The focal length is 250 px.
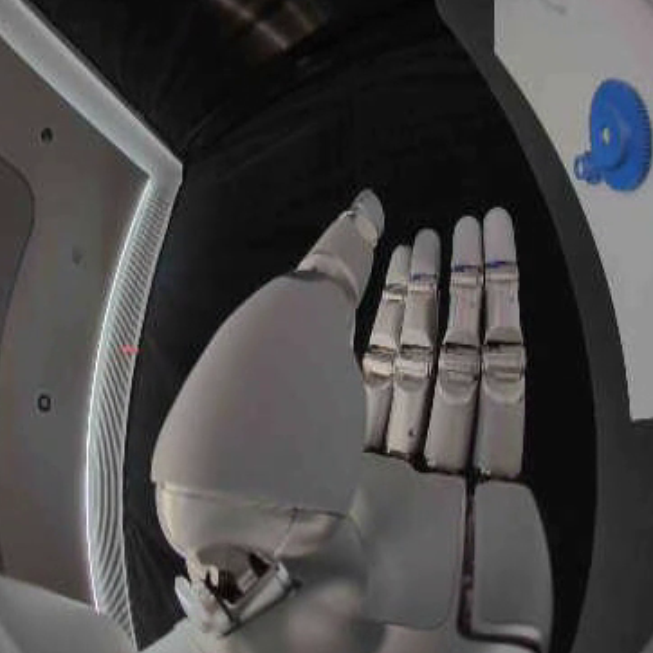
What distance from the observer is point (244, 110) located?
1.098 meters

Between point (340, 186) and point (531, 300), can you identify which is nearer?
point (531, 300)

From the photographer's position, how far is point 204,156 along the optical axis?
121.8 cm

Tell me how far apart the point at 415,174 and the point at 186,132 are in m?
1.396

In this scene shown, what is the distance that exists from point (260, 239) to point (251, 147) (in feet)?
1.539

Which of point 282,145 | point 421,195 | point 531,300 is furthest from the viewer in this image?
point 282,145

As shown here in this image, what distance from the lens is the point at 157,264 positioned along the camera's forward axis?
1191 mm

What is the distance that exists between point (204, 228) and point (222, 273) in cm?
29.1

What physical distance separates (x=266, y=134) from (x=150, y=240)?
2.688 ft

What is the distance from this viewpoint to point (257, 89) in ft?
3.274

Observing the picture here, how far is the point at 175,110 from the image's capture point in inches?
40.72

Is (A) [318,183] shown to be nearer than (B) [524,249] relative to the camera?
No

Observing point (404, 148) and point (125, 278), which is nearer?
point (404, 148)

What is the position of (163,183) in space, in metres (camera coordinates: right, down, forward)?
(-1.010, -0.687, 1.209)

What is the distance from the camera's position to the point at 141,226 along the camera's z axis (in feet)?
3.690

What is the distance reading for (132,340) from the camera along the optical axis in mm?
1083

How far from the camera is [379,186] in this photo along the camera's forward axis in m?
0.665

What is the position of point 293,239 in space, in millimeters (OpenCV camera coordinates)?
(-109, -226, 771)

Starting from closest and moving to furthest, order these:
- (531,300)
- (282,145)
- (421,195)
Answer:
1. (531,300)
2. (421,195)
3. (282,145)

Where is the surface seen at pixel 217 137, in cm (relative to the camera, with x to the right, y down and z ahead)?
(-65.7, -88.4, 120.2)

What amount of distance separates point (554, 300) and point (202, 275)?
1177 millimetres

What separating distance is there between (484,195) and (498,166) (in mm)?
94

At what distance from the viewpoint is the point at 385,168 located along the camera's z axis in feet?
2.190
